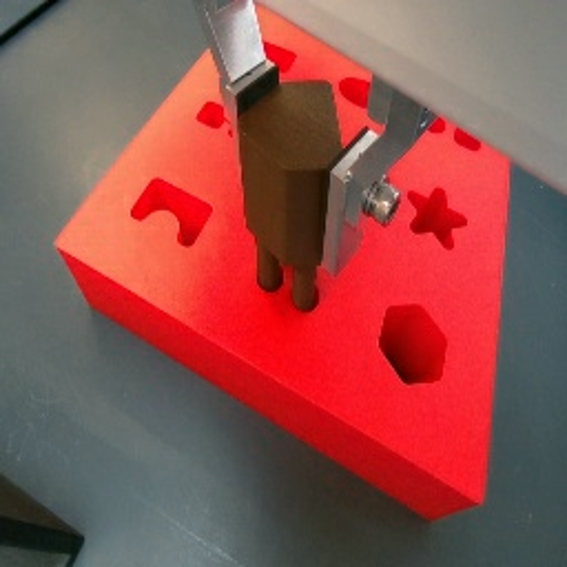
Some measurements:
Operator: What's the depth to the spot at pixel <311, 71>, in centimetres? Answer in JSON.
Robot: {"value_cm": 26.1}
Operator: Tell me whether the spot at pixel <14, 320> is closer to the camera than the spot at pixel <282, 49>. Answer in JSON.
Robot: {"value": true}
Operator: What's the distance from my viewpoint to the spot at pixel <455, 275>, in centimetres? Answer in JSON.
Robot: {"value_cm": 19.0}
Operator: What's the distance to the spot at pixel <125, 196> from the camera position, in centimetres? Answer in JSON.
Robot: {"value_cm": 19.9}
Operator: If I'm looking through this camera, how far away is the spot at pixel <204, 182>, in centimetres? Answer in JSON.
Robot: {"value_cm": 20.7}
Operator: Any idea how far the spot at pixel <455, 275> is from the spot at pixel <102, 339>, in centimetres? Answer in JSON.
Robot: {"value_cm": 21.0}
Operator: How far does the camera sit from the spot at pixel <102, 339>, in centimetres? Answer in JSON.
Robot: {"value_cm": 21.4}
